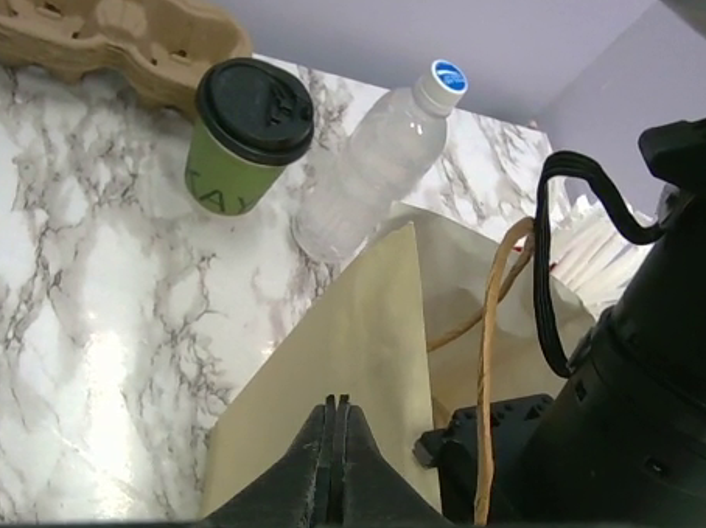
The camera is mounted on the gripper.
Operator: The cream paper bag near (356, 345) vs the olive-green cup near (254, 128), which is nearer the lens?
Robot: The cream paper bag.
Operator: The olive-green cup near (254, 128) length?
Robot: 119 mm.
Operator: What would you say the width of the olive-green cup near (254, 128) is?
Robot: 85 mm.
